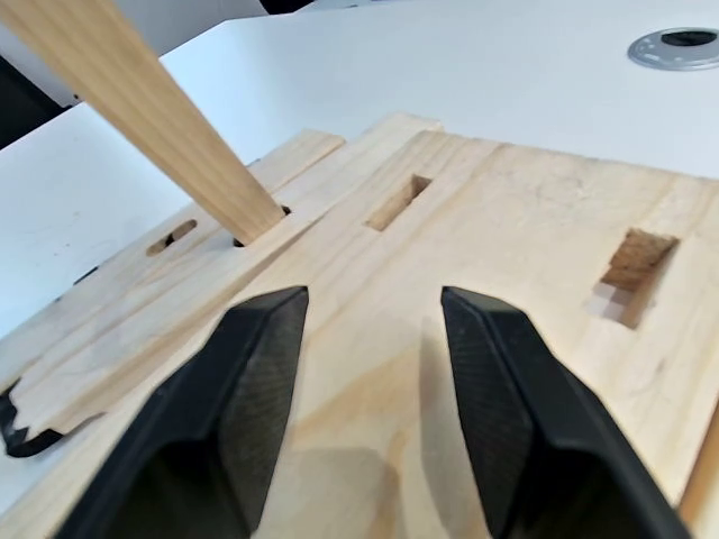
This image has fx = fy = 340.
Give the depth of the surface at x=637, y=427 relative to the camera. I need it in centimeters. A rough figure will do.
7 centimeters
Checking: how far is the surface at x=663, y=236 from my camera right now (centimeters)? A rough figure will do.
10 centimeters
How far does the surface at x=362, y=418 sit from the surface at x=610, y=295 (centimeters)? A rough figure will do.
8 centimeters
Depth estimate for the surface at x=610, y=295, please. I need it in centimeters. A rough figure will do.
11 centimeters
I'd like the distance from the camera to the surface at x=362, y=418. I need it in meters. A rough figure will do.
0.09 meters
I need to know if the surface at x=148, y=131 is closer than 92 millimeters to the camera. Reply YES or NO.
NO
